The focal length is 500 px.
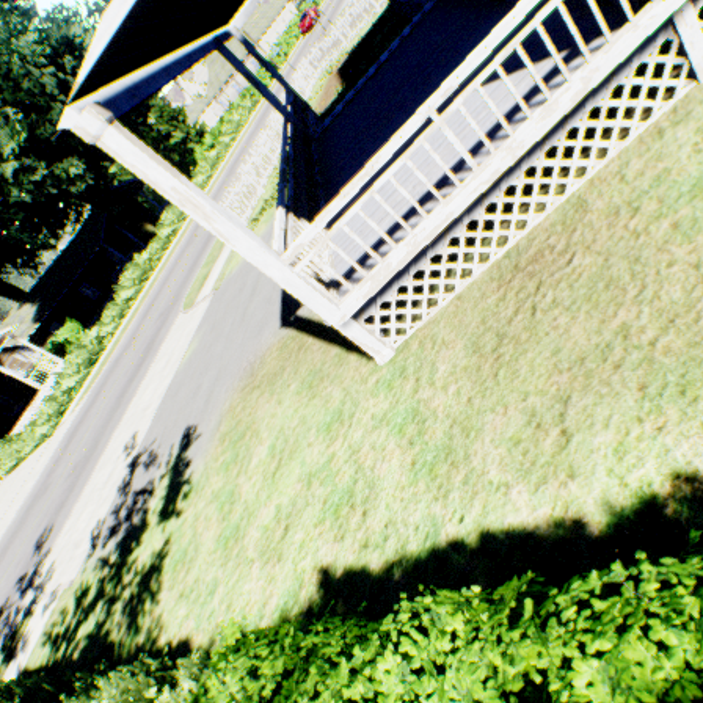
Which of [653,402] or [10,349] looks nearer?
[653,402]

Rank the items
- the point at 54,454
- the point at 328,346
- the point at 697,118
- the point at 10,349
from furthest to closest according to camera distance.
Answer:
1. the point at 10,349
2. the point at 54,454
3. the point at 328,346
4. the point at 697,118

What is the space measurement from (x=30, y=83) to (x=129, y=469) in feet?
102

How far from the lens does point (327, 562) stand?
221 inches

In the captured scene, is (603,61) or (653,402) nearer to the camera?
(653,402)

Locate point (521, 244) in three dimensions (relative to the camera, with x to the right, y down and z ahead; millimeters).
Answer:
(2192, -1353, 6283)

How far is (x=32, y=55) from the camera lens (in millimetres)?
31962

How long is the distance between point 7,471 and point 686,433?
3784 centimetres

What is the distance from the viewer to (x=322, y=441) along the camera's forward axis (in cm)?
721

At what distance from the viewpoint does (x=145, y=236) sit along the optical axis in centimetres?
4438

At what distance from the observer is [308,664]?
2791mm

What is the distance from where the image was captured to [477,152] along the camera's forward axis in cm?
649

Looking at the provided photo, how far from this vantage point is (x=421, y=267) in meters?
6.53

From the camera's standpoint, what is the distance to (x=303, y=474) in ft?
23.3

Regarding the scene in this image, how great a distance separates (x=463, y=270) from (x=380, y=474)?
308cm

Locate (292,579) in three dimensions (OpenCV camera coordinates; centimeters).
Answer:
(-67, 273, 593)

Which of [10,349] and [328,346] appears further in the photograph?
[10,349]

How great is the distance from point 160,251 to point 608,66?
3718 cm

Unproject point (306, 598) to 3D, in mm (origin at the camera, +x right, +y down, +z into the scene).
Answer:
(-478, 2778, 5541)

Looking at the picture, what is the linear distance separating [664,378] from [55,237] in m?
72.6

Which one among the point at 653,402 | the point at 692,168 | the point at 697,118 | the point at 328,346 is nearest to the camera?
the point at 653,402

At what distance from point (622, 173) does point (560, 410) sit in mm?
3098

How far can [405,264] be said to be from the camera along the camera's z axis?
246 inches
